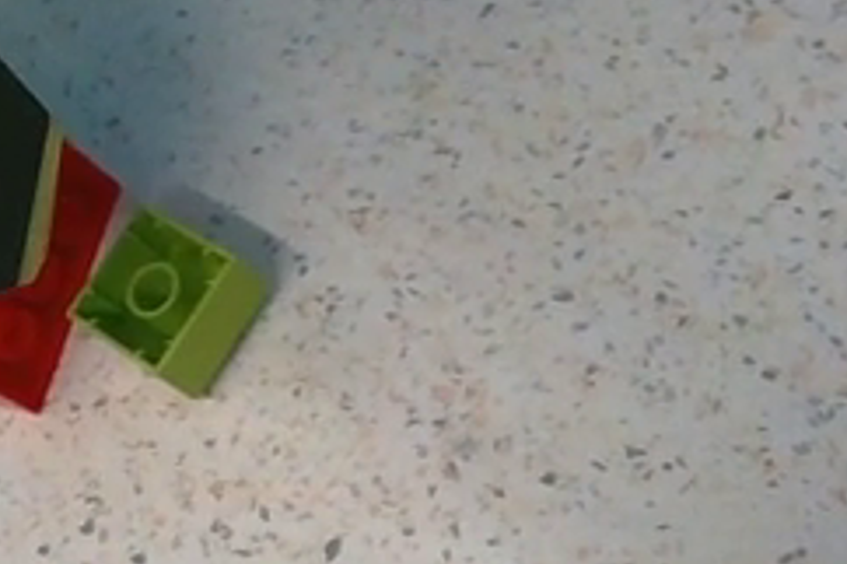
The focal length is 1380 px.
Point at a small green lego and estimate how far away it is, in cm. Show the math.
Pixel: (176, 303)
Edges: (108, 257), (236, 342)
Span in the image = sqrt((236 - 108)^2 + (342 - 257)^2) = 154 px
Real span: about 3.7 cm
Distance from the camera = focal length * real span / span in the image = 1380 * 3.7 / 154 = 33.2 cm
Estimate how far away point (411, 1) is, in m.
0.336
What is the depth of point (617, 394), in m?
0.278
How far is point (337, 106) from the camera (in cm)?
33.4
